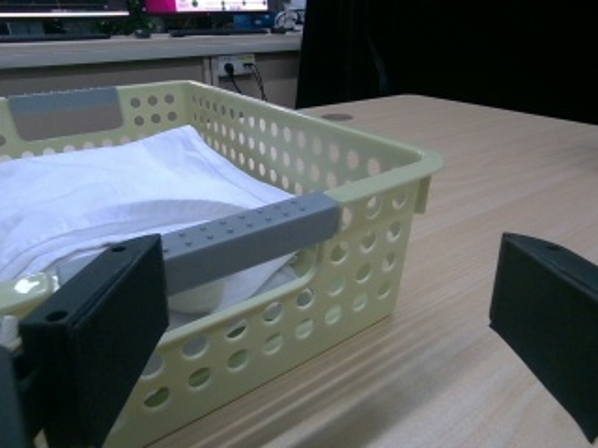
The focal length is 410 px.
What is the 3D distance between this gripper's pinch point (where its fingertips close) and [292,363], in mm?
77

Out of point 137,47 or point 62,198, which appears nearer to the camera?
point 62,198

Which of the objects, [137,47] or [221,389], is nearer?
[221,389]

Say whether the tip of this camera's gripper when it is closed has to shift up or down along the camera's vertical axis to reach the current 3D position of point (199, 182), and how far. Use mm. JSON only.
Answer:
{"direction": "up", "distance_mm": 36}

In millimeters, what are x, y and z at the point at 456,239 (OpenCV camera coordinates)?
(106, 11, 273)

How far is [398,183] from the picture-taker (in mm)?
141

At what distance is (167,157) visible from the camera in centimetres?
30.8

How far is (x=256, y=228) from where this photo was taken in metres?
0.112

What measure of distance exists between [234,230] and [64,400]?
0.191 feet

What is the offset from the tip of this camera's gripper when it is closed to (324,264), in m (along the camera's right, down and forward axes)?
(0.001, 0.008, 0.040)

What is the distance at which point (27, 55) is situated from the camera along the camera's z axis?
130.0cm

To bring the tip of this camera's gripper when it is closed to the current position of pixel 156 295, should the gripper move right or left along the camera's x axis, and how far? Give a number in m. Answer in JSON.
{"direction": "left", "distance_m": 0.038}

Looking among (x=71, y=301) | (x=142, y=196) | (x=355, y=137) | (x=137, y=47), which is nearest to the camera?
(x=71, y=301)

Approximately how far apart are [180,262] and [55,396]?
0.134 ft

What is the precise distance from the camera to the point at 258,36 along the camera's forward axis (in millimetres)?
1883

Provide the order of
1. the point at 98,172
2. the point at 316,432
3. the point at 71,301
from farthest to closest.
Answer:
the point at 98,172 → the point at 316,432 → the point at 71,301

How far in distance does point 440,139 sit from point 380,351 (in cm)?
37.8

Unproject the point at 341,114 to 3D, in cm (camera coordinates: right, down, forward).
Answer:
(6.5, -16.8, 62.4)

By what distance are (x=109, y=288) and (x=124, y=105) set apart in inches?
12.65

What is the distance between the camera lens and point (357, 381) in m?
0.168

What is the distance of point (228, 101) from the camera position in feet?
1.007

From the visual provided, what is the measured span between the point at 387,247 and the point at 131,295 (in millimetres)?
121

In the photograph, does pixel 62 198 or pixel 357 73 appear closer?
pixel 62 198

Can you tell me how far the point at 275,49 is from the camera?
70.00 inches

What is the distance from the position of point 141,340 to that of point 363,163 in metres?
0.148

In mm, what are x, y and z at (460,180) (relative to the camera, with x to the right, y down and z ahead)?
(148, -40, 372)

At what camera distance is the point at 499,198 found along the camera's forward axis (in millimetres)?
334
